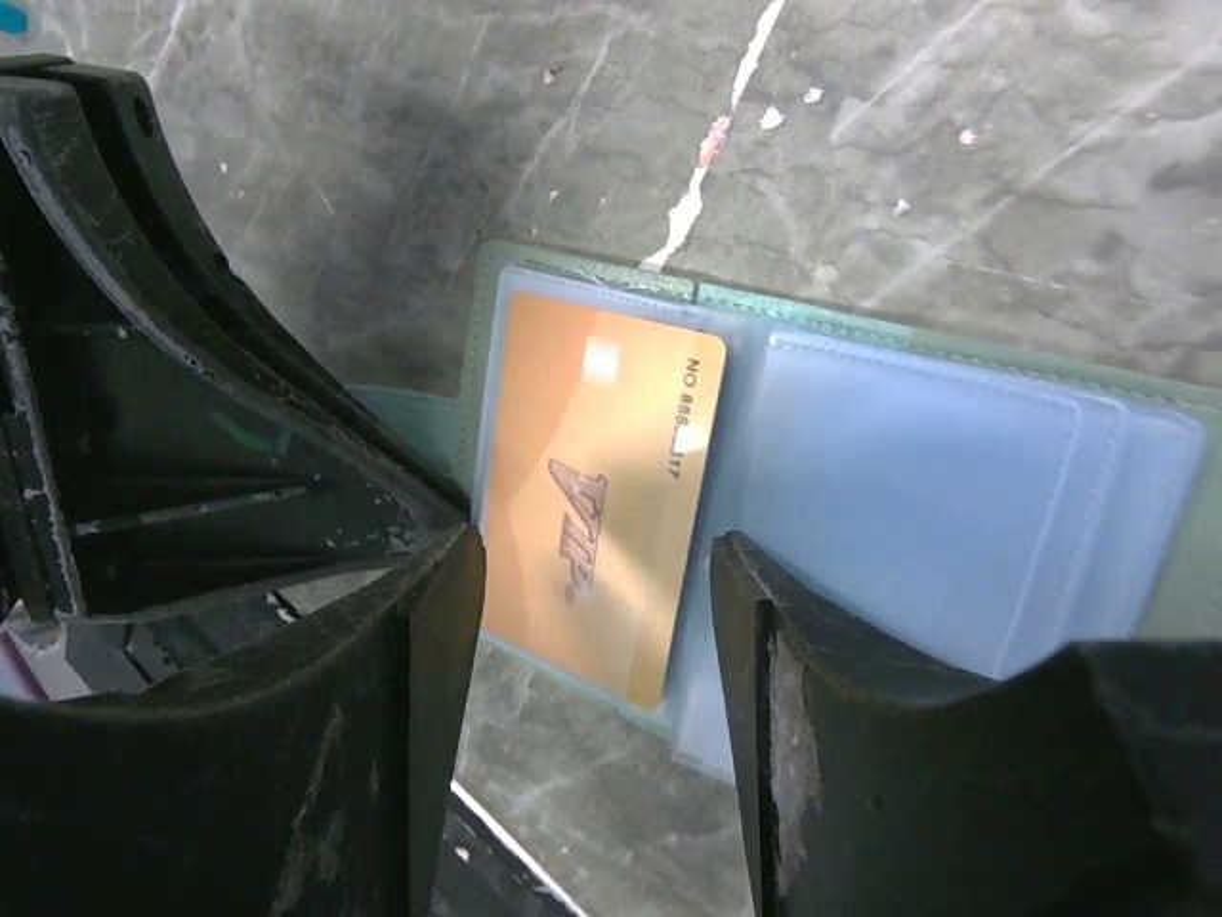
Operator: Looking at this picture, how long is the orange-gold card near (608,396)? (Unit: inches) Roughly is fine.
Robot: 3 inches
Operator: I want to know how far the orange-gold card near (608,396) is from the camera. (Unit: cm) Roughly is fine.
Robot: 16 centimeters
